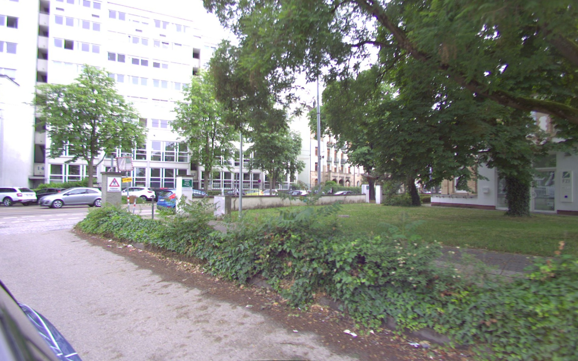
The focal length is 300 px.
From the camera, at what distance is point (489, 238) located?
702cm

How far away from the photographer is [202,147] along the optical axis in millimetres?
41921

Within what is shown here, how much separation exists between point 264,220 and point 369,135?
226 inches

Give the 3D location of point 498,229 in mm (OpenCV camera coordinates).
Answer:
(5796, 1314, 8126)

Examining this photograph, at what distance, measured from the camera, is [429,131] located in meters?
10.9

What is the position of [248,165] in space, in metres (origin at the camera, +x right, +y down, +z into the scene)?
(-6.43, -2.49, 53.49)

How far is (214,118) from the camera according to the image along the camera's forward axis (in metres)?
36.9

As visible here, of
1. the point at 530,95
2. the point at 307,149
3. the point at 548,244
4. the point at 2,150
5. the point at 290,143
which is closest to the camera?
the point at 548,244

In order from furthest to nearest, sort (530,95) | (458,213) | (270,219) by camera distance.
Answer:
(458,213), (270,219), (530,95)

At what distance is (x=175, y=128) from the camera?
3965 centimetres

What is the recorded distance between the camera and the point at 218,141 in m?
39.8

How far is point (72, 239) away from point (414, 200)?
20048 mm

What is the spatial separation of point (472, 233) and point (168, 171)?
43.4 meters

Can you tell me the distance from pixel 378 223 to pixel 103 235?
27.1ft

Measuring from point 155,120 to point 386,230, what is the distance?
135ft

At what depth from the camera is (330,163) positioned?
71043 mm

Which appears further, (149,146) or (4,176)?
(149,146)

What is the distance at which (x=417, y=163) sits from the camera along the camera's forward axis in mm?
10869

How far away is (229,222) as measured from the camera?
11.5 m

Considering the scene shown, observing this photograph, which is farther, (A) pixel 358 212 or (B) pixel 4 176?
(B) pixel 4 176

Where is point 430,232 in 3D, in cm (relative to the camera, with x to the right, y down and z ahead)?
(385, 136, 790)

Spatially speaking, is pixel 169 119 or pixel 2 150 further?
pixel 169 119

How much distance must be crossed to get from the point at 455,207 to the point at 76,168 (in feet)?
150
